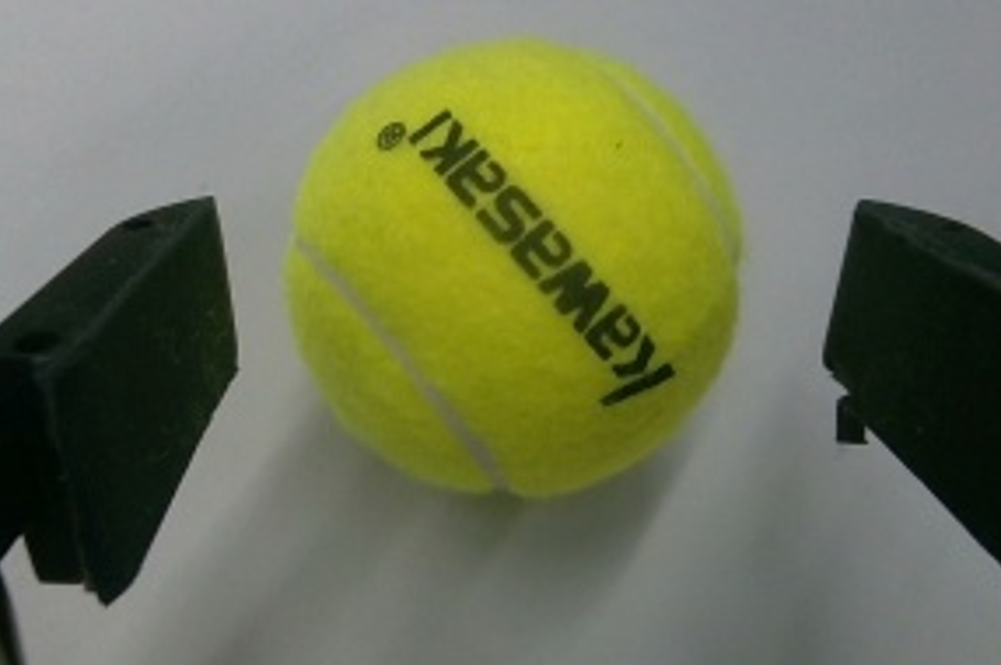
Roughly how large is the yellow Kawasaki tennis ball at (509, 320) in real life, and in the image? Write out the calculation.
Physical size ≈ 5.8 cm
Opposite edges: (500, 487), (526, 39)
Apparent size = √((526 - 500)² + (487 - 39)²) = 449 px
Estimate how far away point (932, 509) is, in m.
0.140
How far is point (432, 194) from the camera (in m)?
0.087
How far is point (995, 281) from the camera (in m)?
0.074
